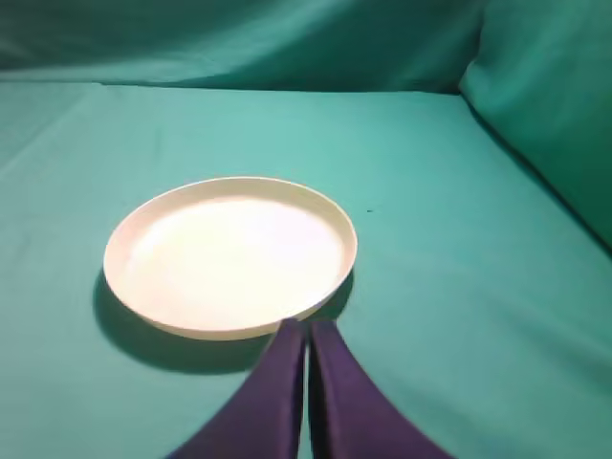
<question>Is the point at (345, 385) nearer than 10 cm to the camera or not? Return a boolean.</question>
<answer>true</answer>
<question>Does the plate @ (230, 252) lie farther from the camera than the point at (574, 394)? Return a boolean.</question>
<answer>true</answer>
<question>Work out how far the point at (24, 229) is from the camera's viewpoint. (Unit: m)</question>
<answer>0.402 m</answer>
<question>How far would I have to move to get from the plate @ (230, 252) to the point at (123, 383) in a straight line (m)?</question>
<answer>0.129 m</answer>
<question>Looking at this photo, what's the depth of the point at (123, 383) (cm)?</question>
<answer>27.7 cm</answer>
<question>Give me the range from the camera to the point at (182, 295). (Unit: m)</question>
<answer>0.336 m</answer>
